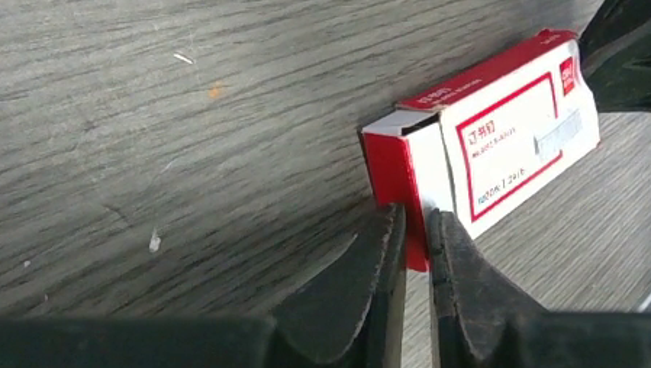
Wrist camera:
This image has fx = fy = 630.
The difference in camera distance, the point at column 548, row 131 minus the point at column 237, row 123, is 4.4 centimetres.
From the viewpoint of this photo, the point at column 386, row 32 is 14.9 centimetres away.
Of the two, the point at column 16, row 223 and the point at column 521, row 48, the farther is the point at column 521, row 48.
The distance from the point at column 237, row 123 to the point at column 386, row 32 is 4.6 centimetres.
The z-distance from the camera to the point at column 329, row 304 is 8.8 centimetres.
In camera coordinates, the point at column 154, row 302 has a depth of 12.0 centimetres.
